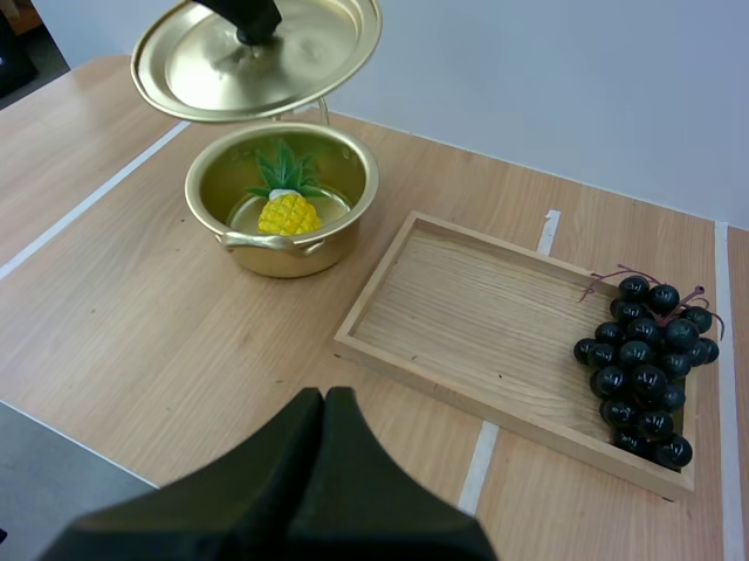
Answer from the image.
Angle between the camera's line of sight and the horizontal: 52 degrees
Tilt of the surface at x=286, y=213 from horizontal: 9 degrees
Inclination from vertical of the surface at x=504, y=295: 89 degrees
